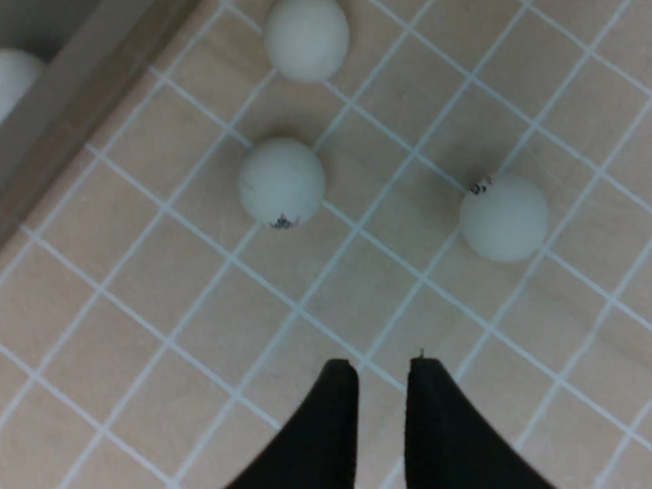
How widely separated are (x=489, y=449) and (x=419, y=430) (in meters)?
0.02

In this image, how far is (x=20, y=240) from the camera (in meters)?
0.30

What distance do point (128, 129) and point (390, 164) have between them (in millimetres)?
127

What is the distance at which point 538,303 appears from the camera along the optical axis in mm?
289

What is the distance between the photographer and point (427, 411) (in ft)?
0.30

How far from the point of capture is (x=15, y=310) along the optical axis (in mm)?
294

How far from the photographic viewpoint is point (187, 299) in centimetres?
29.3

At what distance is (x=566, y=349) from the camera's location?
286 mm

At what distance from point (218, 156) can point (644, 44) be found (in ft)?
0.73

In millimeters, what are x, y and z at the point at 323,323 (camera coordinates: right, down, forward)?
(-1, 38, 290)

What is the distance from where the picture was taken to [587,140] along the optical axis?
29.9cm

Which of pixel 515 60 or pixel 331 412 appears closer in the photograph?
pixel 331 412

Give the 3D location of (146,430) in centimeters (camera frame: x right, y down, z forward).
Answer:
(-8.1, 8.5, 28.5)

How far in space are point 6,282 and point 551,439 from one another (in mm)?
263

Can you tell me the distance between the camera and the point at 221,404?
28.6 cm

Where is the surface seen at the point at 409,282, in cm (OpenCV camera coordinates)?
(4.0, 1.8, 29.2)

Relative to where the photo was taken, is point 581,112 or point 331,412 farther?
point 581,112

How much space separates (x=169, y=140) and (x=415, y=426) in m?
0.23

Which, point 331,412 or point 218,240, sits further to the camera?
point 218,240

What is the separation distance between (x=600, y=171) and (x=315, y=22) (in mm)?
155

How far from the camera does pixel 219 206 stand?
29.9cm
